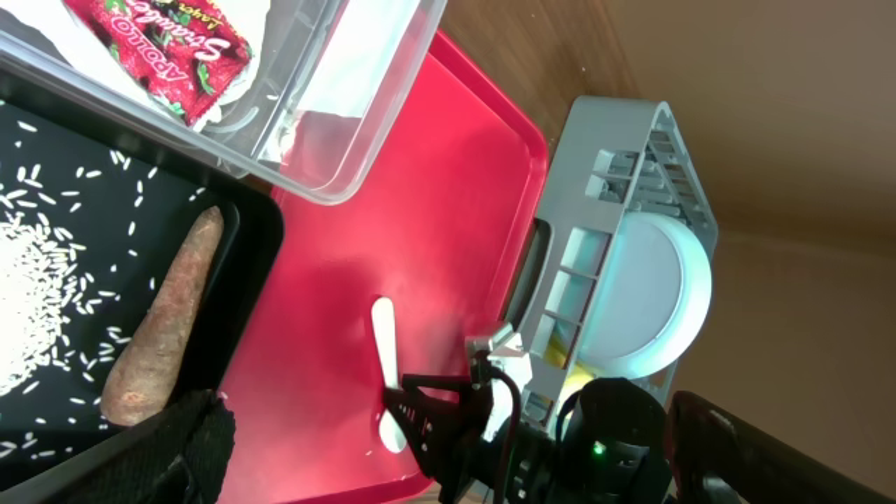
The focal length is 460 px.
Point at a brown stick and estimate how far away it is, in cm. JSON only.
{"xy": [142, 380], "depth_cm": 23.7}
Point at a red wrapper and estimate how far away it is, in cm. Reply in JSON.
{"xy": [172, 41], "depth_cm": 21.5}
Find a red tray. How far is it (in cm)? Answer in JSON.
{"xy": [417, 244], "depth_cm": 40.4}
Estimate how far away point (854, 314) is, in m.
0.810
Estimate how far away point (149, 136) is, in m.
0.223
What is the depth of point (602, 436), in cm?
27.4
